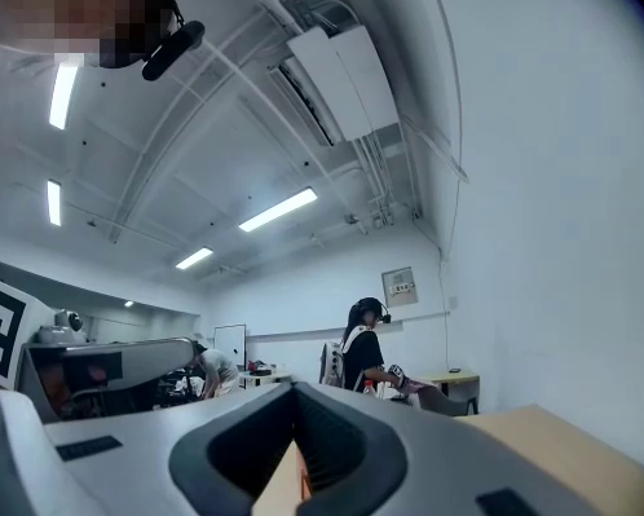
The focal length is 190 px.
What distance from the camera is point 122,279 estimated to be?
10.825 feet

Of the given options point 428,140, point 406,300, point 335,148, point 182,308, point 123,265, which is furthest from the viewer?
point 182,308

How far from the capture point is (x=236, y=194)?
9.614 feet

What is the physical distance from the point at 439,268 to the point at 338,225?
5.528 feet

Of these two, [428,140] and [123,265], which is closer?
[428,140]

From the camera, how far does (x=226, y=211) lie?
3.218 m

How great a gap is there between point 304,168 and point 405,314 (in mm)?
2514

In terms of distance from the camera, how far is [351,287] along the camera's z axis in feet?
10.732

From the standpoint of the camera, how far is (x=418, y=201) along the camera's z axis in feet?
9.328

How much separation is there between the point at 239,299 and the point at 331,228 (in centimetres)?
288.4

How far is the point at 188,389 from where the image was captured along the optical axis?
2.211 meters

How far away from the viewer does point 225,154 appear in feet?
7.560

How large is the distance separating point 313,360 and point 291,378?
2.015ft

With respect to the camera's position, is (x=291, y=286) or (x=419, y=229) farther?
(x=291, y=286)

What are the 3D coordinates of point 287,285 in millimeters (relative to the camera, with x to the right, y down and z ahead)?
(-692, 550, 3903)

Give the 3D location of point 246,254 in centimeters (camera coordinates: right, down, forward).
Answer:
(-171.0, -11.4, 424.1)

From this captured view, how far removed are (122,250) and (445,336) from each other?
682.9 centimetres

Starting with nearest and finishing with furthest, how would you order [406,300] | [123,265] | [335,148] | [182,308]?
[335,148]
[406,300]
[123,265]
[182,308]

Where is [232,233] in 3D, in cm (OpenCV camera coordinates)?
(-176.6, -52.4, 363.9)

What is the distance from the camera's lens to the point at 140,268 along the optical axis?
3751mm

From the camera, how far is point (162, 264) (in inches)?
168.34

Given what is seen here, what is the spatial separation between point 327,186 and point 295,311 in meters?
2.292

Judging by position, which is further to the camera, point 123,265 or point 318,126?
point 123,265
